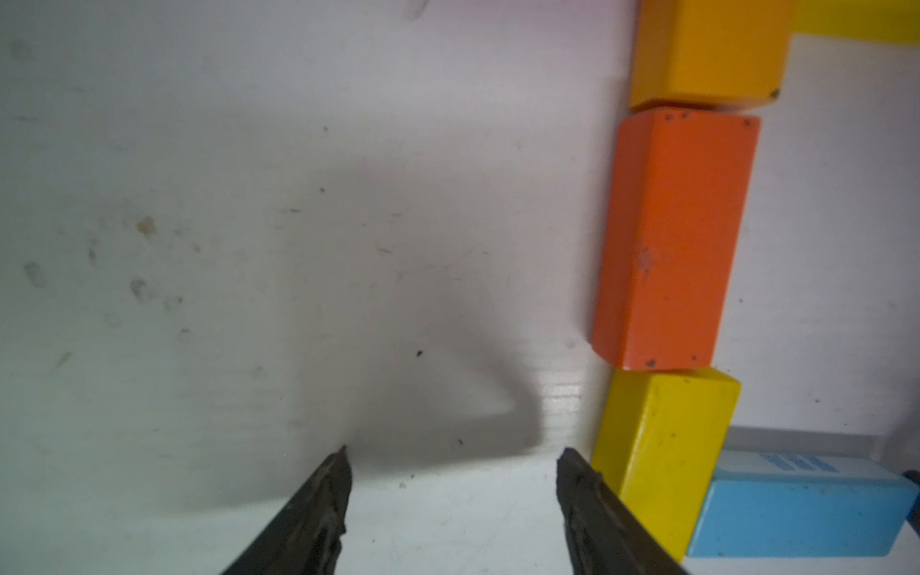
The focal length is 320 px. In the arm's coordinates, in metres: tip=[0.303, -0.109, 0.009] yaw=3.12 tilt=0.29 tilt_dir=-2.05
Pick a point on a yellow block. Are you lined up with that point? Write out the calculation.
Yellow block: at (667, 448)
Where the gripper would land: (454, 460)
Offset right in the picture: about 0.057 m
Offset up in the picture: about 0.009 m
Picture right, in the arm's axes = (cos(yaw), sin(yaw)) = (cos(3.12), sin(3.12)) = (-1.000, 0.022)
Picture up, in the arm's axes = (-sin(yaw), cos(yaw)) = (-0.022, -1.000)
Move = offset right * picture right + offset up * picture up = 0.057 * (-1.000, 0.022) + 0.009 * (-0.022, -1.000) = (-0.057, -0.008) m
Target = tip + move = (0.303, -0.109) + (-0.057, -0.008) = (0.246, -0.117) m
Length of the move = sqrt((-0.057)^2 + (-0.008)^2) = 0.058 m
Lined up (within 0.02 m)? 0.058 >= 0.02, so no
